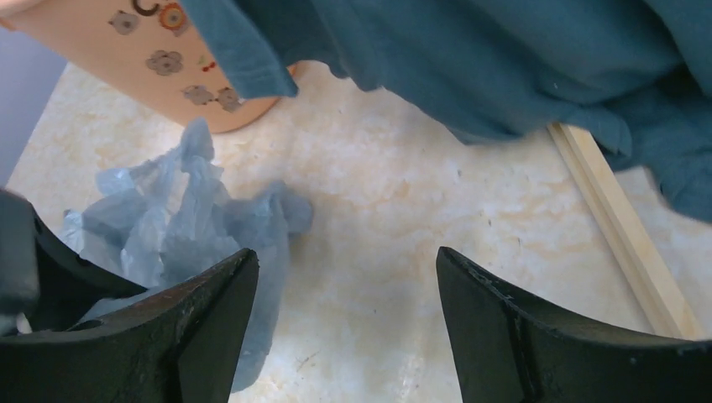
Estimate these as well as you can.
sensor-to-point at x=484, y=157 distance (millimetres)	346
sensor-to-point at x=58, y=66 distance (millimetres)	689
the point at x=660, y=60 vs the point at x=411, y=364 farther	point at x=411, y=364
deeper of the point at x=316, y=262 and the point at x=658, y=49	point at x=316, y=262
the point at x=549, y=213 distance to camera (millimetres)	312
